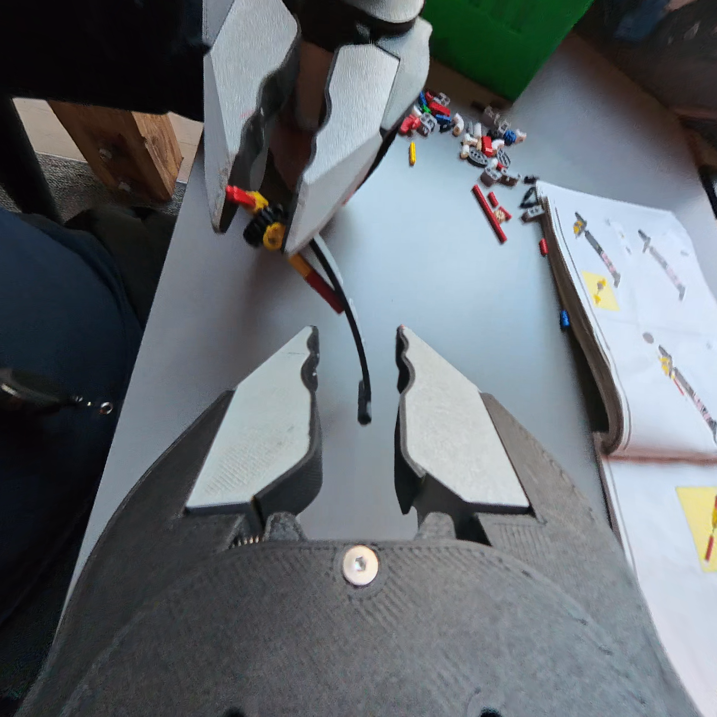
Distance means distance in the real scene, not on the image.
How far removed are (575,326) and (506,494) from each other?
0.252m

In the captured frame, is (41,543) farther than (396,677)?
Yes

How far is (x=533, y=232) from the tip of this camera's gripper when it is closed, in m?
0.245

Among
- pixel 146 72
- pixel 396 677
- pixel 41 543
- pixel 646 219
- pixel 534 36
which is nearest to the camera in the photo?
pixel 396 677

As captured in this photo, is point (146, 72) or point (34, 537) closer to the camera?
point (34, 537)

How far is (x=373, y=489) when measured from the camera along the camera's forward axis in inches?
7.47

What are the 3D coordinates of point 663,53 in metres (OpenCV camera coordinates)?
(0.404, -0.404, 0.398)

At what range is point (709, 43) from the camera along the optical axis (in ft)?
1.222

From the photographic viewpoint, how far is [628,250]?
0.309 m

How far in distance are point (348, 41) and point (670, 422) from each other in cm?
32.7

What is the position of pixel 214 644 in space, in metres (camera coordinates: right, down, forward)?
(-0.020, 0.039, 0.041)

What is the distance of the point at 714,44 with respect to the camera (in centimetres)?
37.2

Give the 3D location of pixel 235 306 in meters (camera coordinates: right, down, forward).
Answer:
(-0.083, -0.035, 0.203)

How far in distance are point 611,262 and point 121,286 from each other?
1.528 feet

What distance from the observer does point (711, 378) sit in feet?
0.889

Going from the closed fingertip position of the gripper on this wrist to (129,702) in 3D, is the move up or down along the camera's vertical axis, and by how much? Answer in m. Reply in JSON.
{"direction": "down", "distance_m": 0.056}

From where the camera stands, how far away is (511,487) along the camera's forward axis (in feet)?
0.217

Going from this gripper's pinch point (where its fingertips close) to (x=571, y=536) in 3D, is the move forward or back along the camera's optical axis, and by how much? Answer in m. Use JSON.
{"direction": "back", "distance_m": 0.095}

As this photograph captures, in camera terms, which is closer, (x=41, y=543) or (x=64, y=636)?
(x=64, y=636)

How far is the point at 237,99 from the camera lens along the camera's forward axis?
10.9 cm

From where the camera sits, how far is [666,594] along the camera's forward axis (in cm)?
21.1

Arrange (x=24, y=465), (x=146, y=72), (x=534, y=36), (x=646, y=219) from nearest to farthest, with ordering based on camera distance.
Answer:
(x=24, y=465), (x=146, y=72), (x=534, y=36), (x=646, y=219)

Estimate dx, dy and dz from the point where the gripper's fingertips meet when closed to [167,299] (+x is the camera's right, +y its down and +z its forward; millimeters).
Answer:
(-123, -24, 41)

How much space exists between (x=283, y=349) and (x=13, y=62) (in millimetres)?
328

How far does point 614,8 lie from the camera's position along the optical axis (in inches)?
15.57

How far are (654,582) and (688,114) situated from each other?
599mm

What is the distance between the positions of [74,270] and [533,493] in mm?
321
